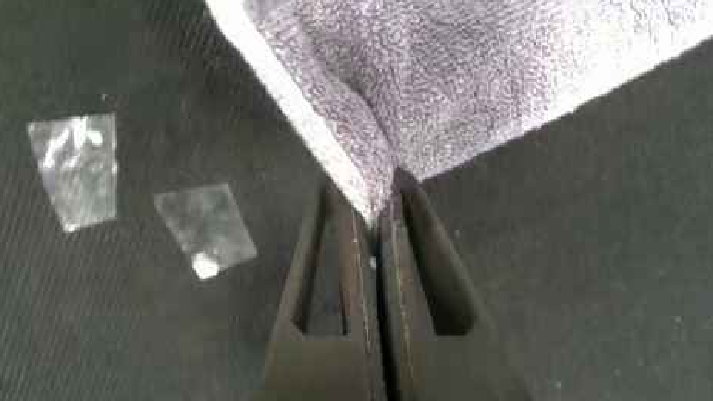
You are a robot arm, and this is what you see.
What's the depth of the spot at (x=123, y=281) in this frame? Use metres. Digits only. 0.134
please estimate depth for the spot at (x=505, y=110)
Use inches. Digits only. 5.5
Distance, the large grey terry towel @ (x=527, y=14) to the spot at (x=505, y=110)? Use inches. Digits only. 1.0
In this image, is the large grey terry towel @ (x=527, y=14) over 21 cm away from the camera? no
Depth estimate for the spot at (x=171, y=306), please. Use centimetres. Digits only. 14.0
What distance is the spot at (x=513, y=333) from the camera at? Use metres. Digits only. 0.181
